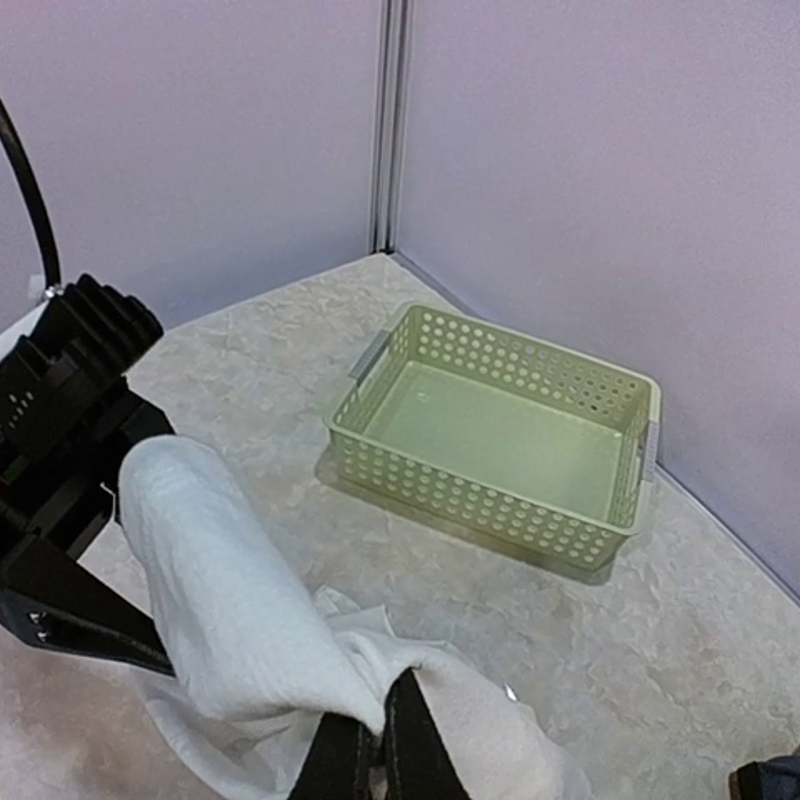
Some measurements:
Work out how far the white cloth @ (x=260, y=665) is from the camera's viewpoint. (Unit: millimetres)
80

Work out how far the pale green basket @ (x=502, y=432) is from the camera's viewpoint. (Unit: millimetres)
600

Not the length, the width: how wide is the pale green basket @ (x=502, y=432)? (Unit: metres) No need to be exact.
0.29

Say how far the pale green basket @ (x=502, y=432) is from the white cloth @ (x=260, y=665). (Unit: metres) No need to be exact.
0.54

